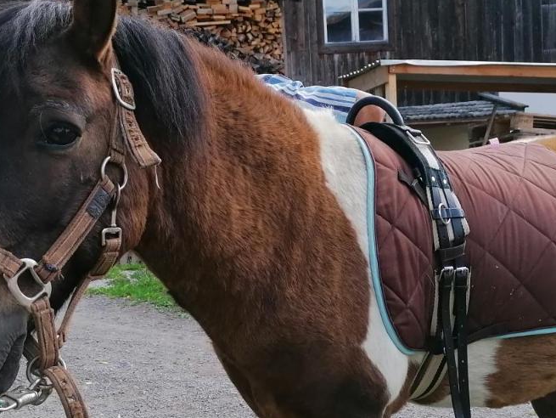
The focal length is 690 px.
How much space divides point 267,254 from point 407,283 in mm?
436

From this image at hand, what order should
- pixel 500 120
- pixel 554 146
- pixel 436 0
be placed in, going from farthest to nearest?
pixel 436 0 > pixel 500 120 > pixel 554 146

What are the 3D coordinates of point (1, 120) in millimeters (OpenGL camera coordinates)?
(-642, 205, -1592)

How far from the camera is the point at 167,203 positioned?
6.07 feet

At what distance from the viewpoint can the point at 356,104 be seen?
8.81ft

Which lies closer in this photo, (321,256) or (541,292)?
(321,256)

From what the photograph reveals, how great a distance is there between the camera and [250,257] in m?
1.91

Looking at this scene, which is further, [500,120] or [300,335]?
[500,120]

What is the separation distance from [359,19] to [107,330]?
7409mm

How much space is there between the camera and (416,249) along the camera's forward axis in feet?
6.87

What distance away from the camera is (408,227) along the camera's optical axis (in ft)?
6.91

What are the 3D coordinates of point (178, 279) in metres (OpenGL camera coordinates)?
(-0.28, -0.20, -1.95)

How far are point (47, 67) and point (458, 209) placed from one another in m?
1.28

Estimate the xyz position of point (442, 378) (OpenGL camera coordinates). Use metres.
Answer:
(0.55, -0.56, -2.30)

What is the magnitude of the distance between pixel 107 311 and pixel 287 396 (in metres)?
6.52

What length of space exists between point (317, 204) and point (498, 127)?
28.9ft

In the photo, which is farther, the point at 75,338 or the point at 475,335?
the point at 75,338

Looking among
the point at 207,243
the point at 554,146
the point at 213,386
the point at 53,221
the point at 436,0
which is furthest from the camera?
the point at 436,0

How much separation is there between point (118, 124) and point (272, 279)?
600 millimetres

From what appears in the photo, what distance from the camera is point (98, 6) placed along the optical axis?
5.41 ft

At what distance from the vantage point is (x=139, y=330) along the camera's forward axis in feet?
24.0

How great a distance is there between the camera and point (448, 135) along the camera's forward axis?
39.4 feet

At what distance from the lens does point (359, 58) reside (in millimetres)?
12133
